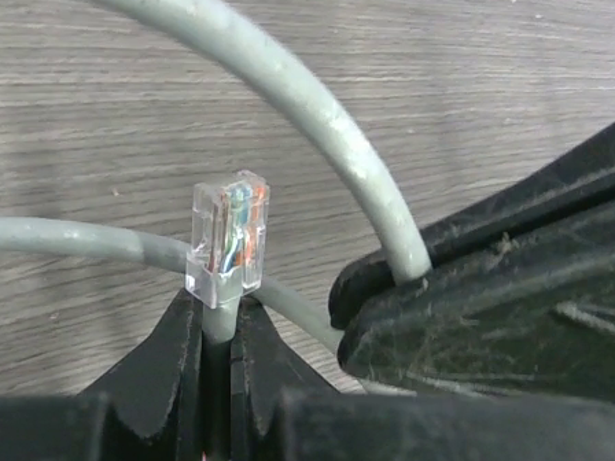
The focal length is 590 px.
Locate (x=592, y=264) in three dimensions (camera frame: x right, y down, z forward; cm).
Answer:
(4.2, 0.5, 9.5)

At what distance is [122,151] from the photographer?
7.19 inches

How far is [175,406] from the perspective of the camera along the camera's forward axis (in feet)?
0.244

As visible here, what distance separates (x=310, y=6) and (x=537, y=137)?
0.497ft

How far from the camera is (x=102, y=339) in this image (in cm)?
17.0

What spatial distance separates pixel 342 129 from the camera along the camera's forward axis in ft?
0.275

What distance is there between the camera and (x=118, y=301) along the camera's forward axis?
0.573 feet

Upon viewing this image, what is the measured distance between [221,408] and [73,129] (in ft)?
0.414

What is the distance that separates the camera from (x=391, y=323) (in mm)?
99

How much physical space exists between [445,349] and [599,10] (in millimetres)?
363

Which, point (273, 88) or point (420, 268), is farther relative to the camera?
point (420, 268)

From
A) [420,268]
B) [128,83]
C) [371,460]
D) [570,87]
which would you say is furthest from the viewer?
[570,87]

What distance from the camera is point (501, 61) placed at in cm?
31.9

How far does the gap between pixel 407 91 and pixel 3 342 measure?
0.643 feet

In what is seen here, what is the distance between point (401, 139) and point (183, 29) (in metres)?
0.205

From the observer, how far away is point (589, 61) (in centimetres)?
37.5

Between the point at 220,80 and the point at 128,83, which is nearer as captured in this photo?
the point at 128,83

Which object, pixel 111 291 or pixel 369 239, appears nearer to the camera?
pixel 111 291

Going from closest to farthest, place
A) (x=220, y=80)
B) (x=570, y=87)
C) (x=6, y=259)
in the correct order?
1. (x=6, y=259)
2. (x=220, y=80)
3. (x=570, y=87)

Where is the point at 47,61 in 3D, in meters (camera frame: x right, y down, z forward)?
(-0.079, -0.052, 0.171)

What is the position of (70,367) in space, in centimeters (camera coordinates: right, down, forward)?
(-6.8, 3.9, 16.3)

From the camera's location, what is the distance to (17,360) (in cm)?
15.4
